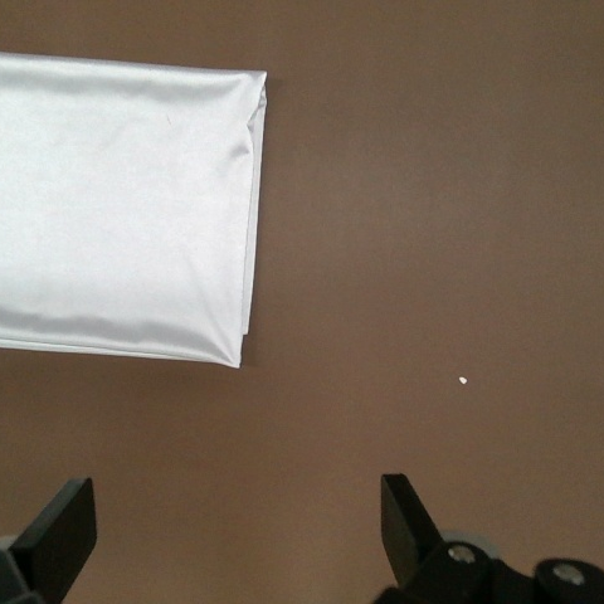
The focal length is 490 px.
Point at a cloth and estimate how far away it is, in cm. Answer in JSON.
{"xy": [62, 204], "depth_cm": 59.2}
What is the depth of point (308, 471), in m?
0.634
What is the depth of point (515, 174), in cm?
58.5
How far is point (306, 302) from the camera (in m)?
0.607
